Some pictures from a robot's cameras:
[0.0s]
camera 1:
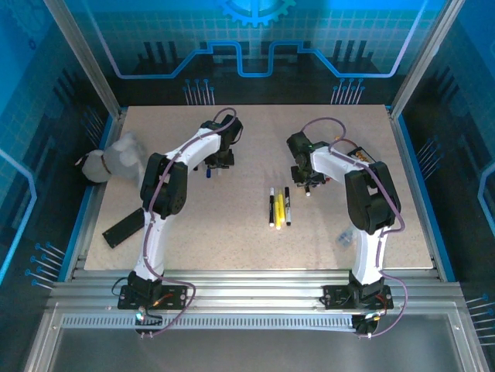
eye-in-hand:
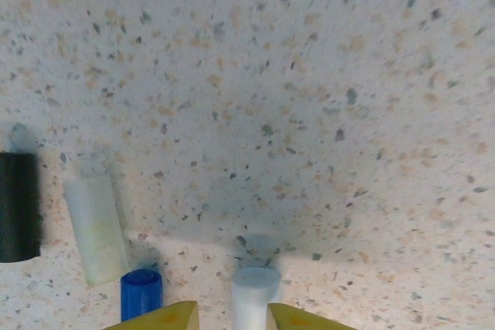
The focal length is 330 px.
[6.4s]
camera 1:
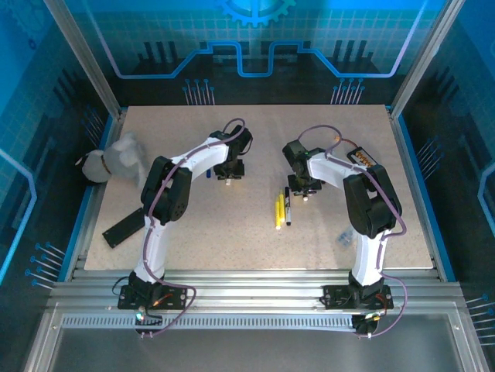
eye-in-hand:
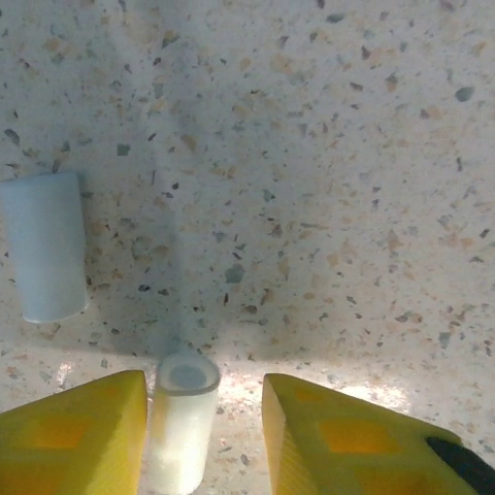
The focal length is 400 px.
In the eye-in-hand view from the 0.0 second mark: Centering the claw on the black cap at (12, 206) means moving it 3 inches to the left and 1 inch up.
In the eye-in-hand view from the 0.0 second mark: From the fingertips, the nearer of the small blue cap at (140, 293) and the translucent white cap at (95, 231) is the small blue cap.
